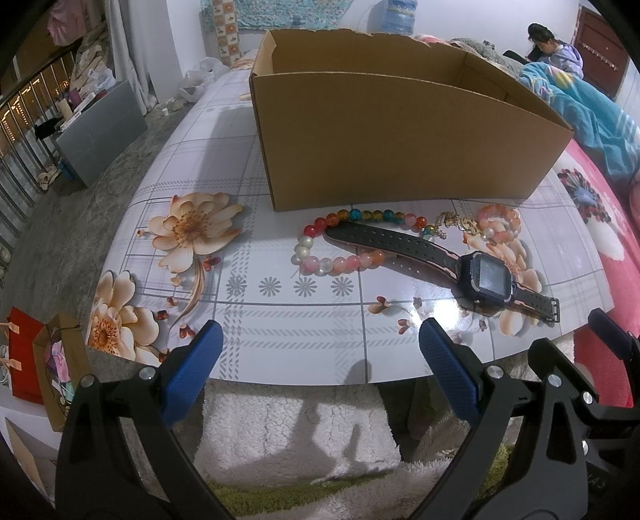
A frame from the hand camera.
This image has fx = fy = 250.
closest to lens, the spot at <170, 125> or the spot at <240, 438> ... The spot at <240, 438>
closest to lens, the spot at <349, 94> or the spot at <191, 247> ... The spot at <349, 94>
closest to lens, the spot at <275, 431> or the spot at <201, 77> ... The spot at <275, 431>
